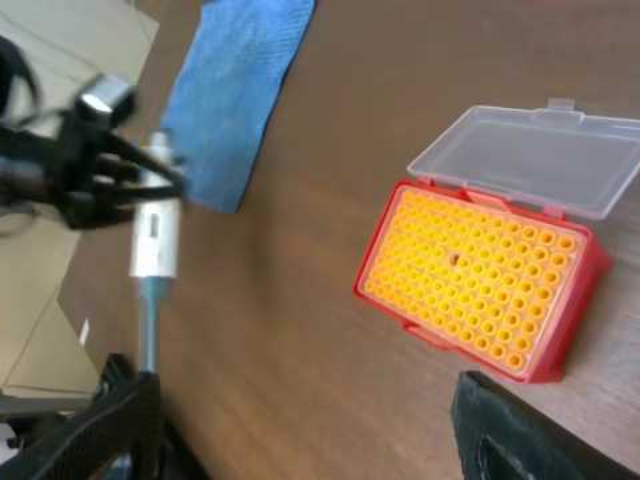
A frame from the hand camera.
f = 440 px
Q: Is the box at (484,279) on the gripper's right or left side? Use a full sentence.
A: To reach the box, the hand has to go right.
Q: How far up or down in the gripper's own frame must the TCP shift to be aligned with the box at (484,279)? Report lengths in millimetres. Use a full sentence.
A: For the arm to point straight at the box at (484,279), its up/down shift in the gripper frame is 56 mm down.
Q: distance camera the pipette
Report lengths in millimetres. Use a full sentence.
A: The pipette has a depth from the camera of 350 mm.
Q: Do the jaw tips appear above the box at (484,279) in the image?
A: No.
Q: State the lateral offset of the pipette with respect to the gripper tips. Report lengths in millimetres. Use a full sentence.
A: The arm's lateral step to align the jaws with the pipette is 125 mm left.
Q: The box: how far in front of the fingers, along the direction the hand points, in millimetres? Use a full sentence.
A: In the gripper's forward direction, the gap from the tips to the box measures 129 mm.
